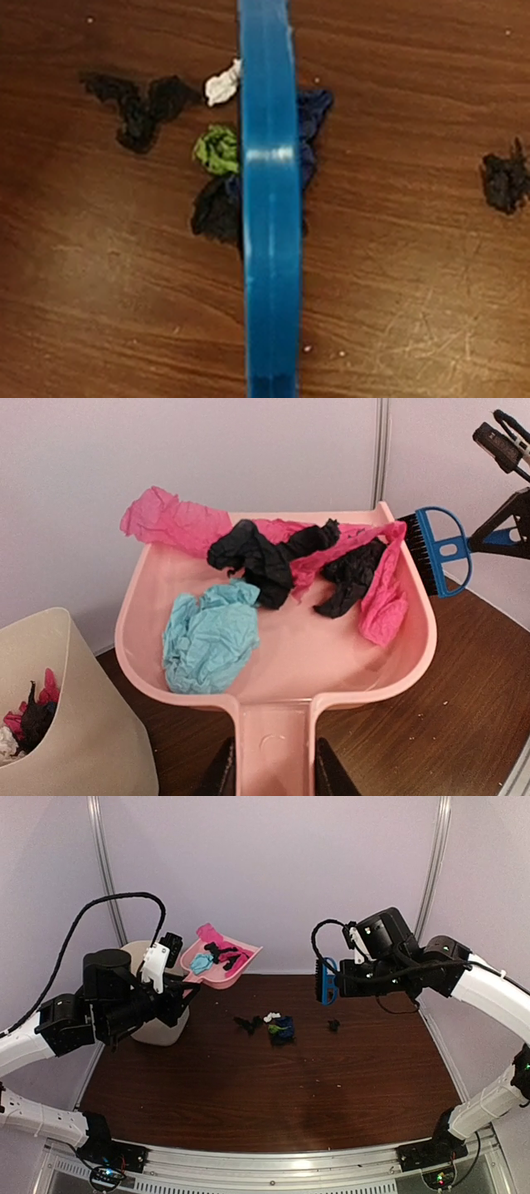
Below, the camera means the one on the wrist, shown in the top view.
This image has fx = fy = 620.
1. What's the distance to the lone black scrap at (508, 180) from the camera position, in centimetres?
38.5 centimetres
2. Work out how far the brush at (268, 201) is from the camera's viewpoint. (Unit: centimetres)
8.1 centimetres
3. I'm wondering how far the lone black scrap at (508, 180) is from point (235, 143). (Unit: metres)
0.185 metres
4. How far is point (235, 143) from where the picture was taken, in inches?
16.7 inches
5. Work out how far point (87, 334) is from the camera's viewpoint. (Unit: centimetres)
42.3 centimetres
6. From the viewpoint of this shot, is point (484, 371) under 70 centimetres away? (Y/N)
Y
